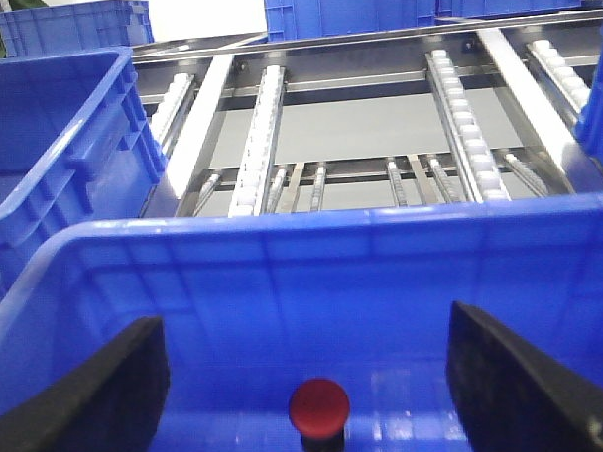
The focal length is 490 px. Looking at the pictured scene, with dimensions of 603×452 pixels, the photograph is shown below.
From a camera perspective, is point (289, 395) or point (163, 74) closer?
point (289, 395)

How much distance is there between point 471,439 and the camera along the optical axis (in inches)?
4.18

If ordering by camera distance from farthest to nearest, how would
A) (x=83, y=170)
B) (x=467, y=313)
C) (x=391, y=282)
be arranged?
(x=83, y=170), (x=391, y=282), (x=467, y=313)

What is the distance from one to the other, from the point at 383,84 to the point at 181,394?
2.323 ft

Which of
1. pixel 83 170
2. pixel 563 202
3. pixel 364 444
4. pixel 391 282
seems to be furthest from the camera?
pixel 83 170

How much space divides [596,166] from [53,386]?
0.613 metres

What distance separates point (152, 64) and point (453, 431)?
2.755 feet

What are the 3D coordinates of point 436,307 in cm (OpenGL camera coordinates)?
(9.8, -5.9, -35.6)

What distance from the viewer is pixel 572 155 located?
0.574m

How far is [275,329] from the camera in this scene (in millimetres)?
384

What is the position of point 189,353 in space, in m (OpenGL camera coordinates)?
(-0.093, -0.106, -0.411)

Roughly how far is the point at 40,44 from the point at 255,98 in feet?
3.338

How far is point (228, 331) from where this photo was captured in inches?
15.27

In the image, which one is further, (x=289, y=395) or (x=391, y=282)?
(x=289, y=395)

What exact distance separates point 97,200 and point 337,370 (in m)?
0.285

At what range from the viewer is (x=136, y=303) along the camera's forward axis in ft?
1.211

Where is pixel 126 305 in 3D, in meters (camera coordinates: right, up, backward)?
(-0.132, -0.060, -0.370)

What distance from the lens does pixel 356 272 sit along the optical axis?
334mm

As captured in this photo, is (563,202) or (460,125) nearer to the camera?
(563,202)

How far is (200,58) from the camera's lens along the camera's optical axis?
93.4cm

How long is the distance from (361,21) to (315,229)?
1.105m

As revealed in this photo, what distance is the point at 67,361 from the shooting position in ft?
1.066

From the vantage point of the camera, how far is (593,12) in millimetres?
895
